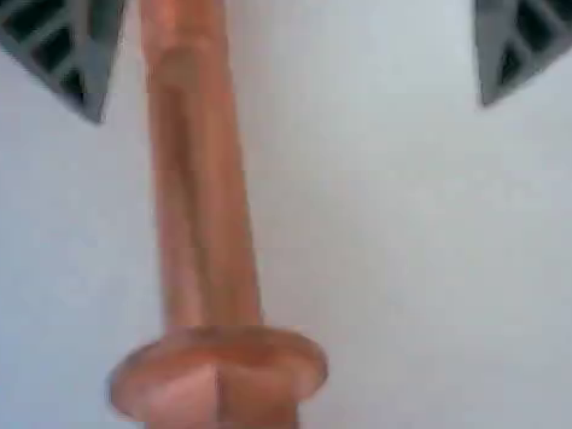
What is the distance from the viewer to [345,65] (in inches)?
5.43

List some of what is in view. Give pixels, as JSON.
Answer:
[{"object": "lone bolt", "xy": [200, 184]}]

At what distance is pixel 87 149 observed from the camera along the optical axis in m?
0.148

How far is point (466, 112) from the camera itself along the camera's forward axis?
14.0 cm

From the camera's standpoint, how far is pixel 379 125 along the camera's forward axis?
0.143 meters

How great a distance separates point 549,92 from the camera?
136 millimetres
